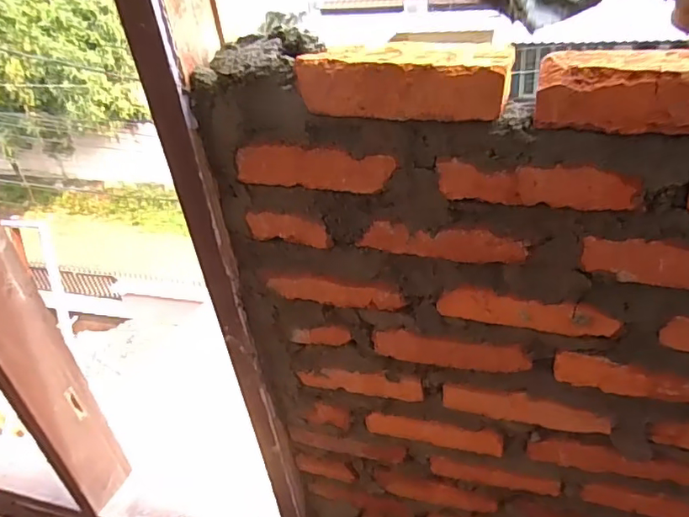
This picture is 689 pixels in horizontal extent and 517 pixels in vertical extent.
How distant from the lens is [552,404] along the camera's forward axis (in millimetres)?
597

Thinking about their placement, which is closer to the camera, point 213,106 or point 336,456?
point 213,106

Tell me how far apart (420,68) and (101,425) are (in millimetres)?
1150

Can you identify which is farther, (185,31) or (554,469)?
(554,469)

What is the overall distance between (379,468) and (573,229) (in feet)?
1.689

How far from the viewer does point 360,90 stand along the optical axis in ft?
1.533

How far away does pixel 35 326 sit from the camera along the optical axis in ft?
3.474

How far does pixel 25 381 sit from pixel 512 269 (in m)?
0.971

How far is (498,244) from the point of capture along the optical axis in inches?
19.87

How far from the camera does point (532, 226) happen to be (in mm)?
486

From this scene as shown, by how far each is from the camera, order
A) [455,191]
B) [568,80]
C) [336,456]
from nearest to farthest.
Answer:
[568,80], [455,191], [336,456]

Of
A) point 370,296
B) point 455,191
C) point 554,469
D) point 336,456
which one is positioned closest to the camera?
point 455,191

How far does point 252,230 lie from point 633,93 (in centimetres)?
40.6

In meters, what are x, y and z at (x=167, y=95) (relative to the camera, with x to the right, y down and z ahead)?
(-0.174, -0.162, 0.532)

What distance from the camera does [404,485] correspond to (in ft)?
2.631

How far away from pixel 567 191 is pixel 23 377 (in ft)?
3.411

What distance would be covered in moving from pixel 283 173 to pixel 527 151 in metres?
0.247

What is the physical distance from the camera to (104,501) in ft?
4.221

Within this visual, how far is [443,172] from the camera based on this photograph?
1.586ft

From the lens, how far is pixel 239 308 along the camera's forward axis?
681 millimetres

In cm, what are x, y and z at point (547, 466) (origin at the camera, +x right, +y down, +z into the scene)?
(27.0, 27.7, 66.6)

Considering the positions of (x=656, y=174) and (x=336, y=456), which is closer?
(x=656, y=174)

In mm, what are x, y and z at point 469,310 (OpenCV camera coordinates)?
(141, 58, 568)
